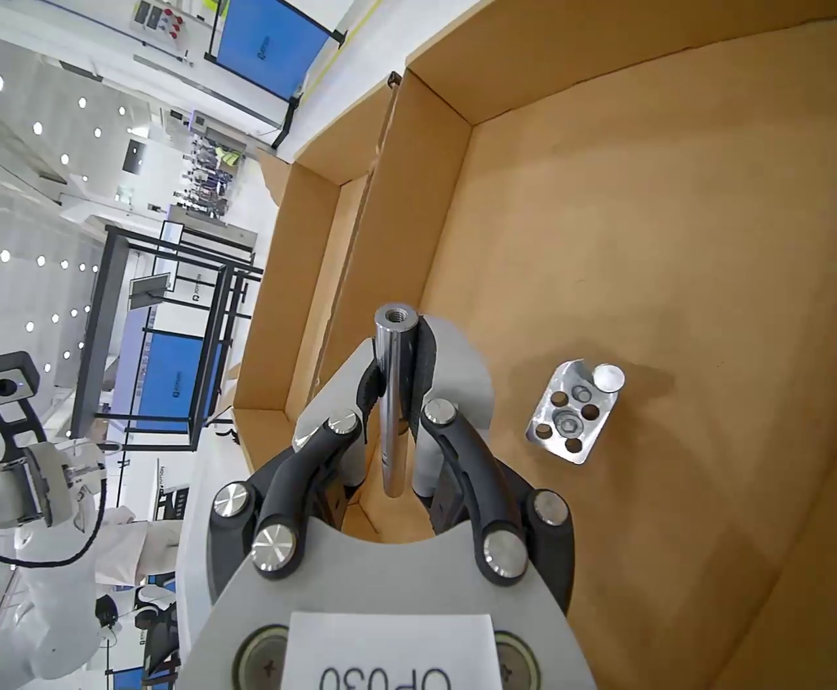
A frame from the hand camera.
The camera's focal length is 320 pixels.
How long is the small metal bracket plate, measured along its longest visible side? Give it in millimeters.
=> 42
